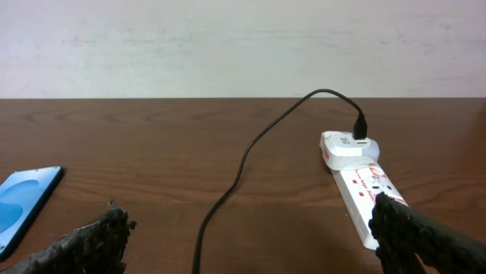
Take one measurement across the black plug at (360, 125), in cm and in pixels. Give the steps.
True span ≈ 3.5 cm
Edge pixels: (360, 113), (360, 138)
Apparent span = 138 - 113 = 25 px
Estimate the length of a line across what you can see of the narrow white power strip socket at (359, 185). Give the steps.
True span ≈ 6.6 cm
Edge pixels: (341, 194), (385, 174)
Apparent span = √((385 - 341)² + (194 - 174)²) = 48 px
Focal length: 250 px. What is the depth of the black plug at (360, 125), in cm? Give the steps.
Distance from the camera = focal length × true span / apparent span = 250 × 3.5 / 25 = 35.0 cm
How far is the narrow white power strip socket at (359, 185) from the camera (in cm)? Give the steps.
Distance from the camera = focal length × true span / apparent span = 250 × 6.6 / 48 = 34.4 cm
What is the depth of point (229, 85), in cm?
60.2
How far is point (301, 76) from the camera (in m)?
0.58
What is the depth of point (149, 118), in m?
0.53
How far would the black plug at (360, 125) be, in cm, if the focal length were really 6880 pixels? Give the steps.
Distance from the camera = focal length × true span / apparent span = 6880 × 3.5 / 25 = 963.2 cm
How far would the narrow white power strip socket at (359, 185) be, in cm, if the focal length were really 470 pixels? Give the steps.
Distance from the camera = focal length × true span / apparent span = 470 × 6.6 / 48 = 64.6 cm
